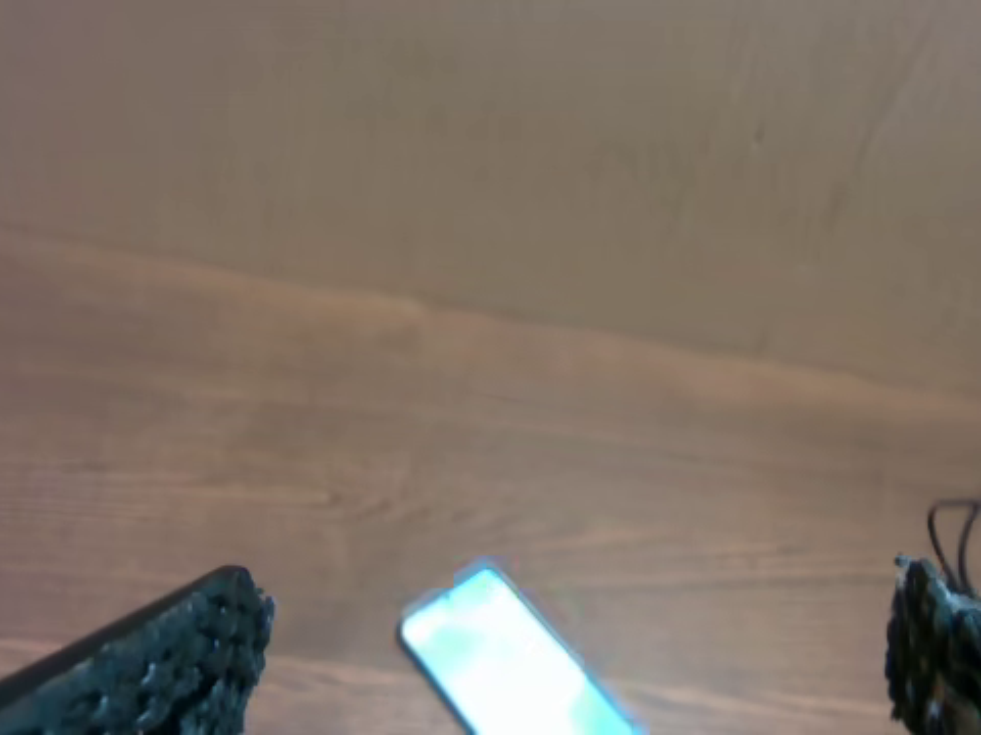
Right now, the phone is 13.6 in from the gripper tips.
